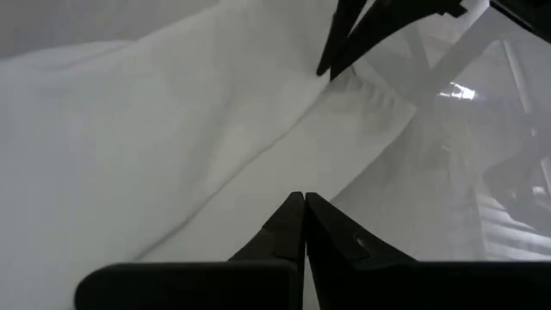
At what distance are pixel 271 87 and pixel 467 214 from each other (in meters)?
0.157

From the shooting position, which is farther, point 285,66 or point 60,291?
point 285,66

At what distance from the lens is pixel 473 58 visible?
0.267 m

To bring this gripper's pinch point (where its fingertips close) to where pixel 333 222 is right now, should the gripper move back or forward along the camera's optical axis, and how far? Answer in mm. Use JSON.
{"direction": "back", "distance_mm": 32}

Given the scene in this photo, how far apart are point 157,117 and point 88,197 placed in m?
0.056

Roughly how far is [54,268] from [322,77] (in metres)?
0.188

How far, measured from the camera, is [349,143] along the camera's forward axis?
0.185 m

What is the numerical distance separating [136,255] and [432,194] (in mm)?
183

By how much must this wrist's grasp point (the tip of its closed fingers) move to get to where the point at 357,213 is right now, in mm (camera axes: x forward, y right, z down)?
(58, 38, 14)

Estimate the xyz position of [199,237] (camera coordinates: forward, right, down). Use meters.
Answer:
(0.145, -0.041, 0.041)

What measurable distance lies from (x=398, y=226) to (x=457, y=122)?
0.369 ft

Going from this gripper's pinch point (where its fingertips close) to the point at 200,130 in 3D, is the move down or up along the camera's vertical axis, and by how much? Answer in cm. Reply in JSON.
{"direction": "up", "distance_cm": 3.5}

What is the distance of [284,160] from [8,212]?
14.2 centimetres

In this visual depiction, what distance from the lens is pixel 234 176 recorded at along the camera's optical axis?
16.2 centimetres

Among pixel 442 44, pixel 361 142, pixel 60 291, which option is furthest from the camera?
pixel 442 44

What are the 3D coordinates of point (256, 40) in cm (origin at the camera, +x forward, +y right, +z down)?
(20.7, -1.6, -8.8)

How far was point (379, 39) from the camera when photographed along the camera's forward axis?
0.541ft

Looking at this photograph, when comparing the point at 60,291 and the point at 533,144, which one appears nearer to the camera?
the point at 60,291

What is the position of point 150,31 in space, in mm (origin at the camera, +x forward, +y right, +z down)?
(195, -90, -89)

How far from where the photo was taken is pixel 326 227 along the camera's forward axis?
0.075 m

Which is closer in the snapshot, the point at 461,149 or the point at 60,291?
the point at 60,291

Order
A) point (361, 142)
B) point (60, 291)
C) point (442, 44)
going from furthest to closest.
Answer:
point (442, 44) > point (361, 142) > point (60, 291)

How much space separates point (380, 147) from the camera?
0.189m

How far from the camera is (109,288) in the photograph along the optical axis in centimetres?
3.6

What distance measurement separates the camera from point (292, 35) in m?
0.213

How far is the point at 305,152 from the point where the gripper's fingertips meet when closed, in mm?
70

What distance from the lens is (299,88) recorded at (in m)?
0.194
